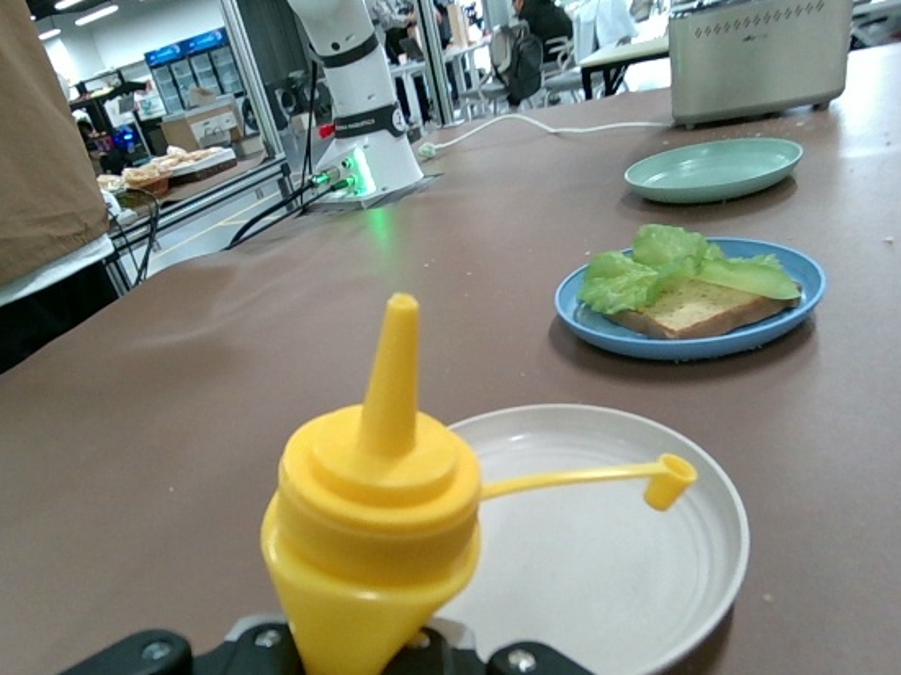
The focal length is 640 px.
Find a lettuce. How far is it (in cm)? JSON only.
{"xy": [671, 255], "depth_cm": 51.1}
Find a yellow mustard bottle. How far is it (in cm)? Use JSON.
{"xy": [368, 525], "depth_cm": 10.6}
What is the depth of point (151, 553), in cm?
39.3
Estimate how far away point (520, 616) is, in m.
0.281
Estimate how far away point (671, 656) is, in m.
0.233
